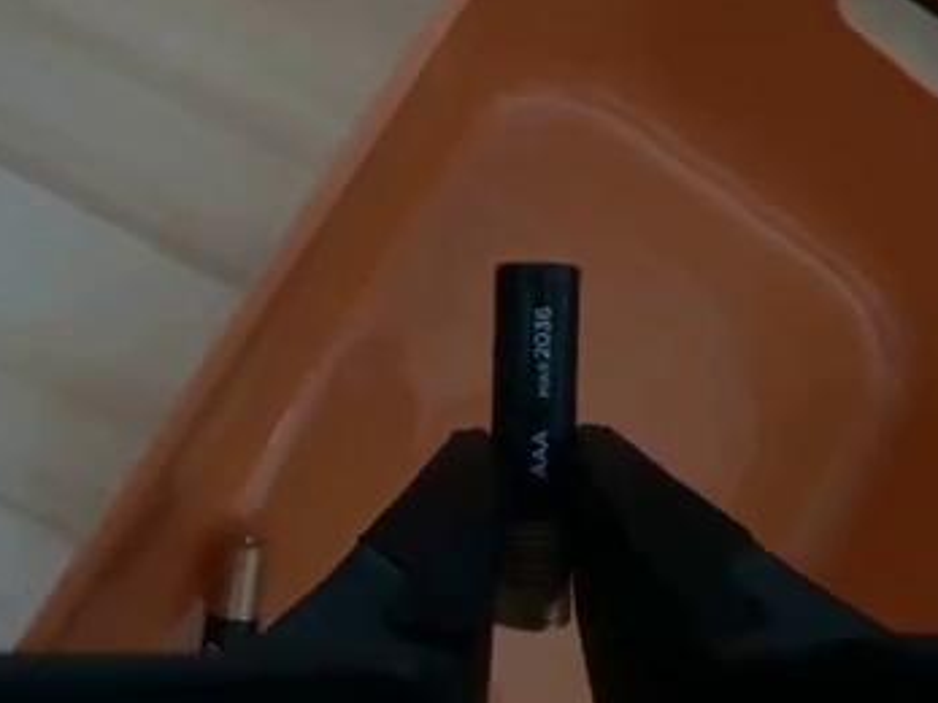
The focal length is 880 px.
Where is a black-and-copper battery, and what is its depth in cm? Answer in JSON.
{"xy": [536, 331], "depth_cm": 10.1}
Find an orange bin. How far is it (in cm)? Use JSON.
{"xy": [925, 328], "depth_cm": 18.7}
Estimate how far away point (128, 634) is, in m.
0.159
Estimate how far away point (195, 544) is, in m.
0.163
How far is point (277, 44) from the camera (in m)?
0.176
